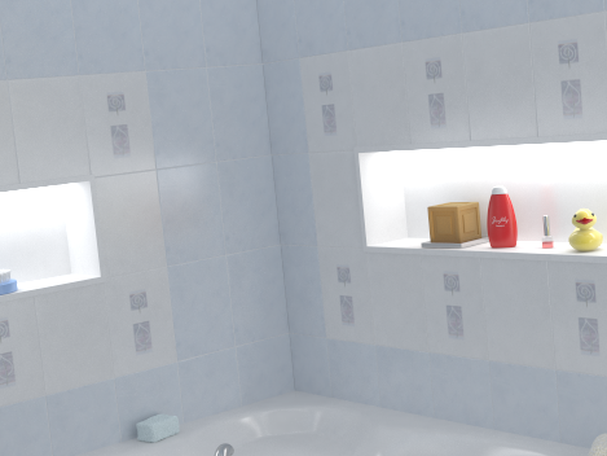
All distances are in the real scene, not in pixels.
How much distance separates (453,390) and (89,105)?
4.89 feet

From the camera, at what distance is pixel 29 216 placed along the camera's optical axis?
3802 mm

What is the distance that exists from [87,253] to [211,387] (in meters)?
0.67

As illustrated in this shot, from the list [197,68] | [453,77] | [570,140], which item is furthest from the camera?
[197,68]

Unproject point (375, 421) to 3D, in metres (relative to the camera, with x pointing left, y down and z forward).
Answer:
(-0.24, 0.64, 3.79)

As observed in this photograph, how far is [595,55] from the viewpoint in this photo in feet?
10.1

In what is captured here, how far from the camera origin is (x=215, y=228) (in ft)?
13.3

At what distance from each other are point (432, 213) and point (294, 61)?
31.0 inches

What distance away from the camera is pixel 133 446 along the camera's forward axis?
3.76 m

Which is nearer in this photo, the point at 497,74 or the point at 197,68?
the point at 497,74

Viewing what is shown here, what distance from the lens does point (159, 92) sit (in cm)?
390

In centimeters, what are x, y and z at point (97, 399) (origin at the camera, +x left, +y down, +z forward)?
(68, 56, 376)

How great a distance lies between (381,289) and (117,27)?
1237 mm

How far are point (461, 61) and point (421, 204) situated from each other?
64cm

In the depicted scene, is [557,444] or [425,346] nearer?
[557,444]

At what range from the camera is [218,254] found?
4066mm

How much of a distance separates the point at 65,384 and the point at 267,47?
1.40 metres

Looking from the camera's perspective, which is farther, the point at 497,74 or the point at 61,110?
the point at 61,110

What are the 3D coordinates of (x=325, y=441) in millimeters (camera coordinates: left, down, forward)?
(-75, 726, 3917)

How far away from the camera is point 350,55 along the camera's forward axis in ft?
12.5

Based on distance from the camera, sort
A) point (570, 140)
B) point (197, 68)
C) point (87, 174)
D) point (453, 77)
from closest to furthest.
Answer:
point (570, 140) < point (453, 77) < point (87, 174) < point (197, 68)

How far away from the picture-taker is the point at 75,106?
3.69 m

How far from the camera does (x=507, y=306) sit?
3.45 meters
